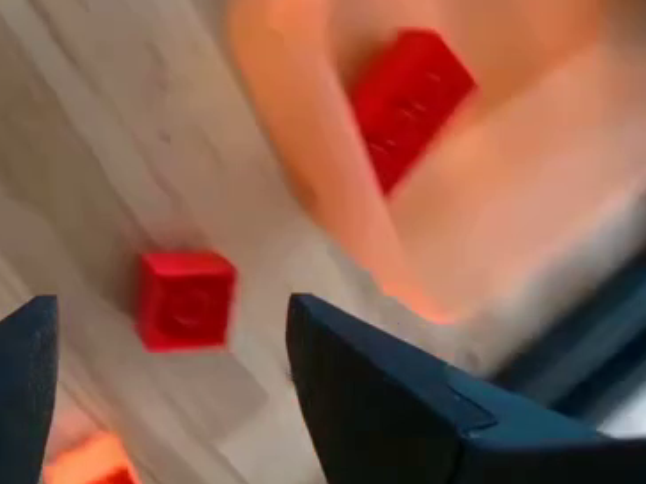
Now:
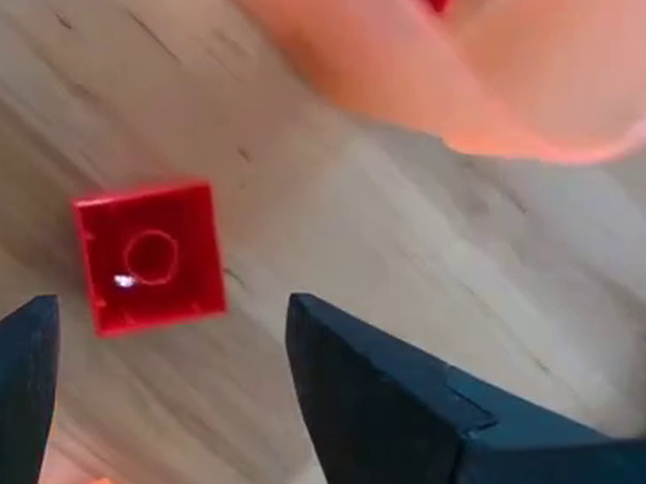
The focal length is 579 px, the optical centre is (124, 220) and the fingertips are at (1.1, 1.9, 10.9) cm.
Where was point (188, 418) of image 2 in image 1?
[176, 407]
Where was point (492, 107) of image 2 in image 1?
[403, 264]
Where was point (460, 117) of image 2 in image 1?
[386, 266]
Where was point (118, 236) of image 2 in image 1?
[178, 294]
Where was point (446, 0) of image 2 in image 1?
[392, 187]
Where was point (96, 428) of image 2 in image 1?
[111, 400]
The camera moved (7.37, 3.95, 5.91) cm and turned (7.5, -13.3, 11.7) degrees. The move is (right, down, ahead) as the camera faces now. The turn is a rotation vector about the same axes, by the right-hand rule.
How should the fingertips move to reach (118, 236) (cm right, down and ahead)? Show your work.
Match in image 1: (178, 294)
Lens distortion: small
Corrected for the turn = (178, 294) rotated by (-7.5, 13.3, -11.7) degrees = (345, 351)
Disparity in x = 345 - 118 = 227 px
Pixels from centre = 345 - 124 = 221 px
Depth = (focal length × move right - pixels from centre × move ahead) / disparity = (579 × 7.37 - 221 × 5.91) / 227 = (4267.23 - 1306.11) / 227 = 2961.12 / 227 = 13.0 cm
Right of the camera = (x - centre x) × depth / focal length = (118 - 124) × 13.0 / 579 = -0.1 cm
Down from the camera = (y - centre y) × depth / focal length = (236 - 220) × 13.0 / 579 = 0.4 cm
From the fingertips = (right, down, depth) - fingertips = (-0.1, 0.4, 13.0) - (1.1, 1.9, 10.9) = (-1.2, -1.5, 2.1) cm
Is that point where the fingertips would close? no
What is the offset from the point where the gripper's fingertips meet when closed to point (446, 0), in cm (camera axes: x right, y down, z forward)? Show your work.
Match in image 1: (392, 187)
Lens distortion: small
Corrected for the turn = (392, 187) rotated by (-7.5, 13.3, -11.7) degrees = (569, 187)
Disparity in y = 187 - 0 = 187 px
Pixels from centre = 187 - 220 = -33 px
Depth = (focal length × move down - pixels from centre × move ahead) / disparity = (579 × 3.95 - (-33) × 5.91) / 187 = (2287.05 - (-195.03)) / 187 = 2482.08 / 187 = 13.3 cm
Right of the camera = (x - centre x) × depth / focal length = (446 - 124) × 13.3 / 579 = 7.4 cm
Down from the camera = (y - centre y) × depth / focal length = (0 - 220) × 13.3 / 579 = -5.1 cm
From the fingertips = (right, down, depth) - fingertips = (7.4, -5.1, 13.3) - (1.1, 1.9, 10.9) = (6.3, -7.0, 2.4) cm
Is that point where the fingertips would close? no
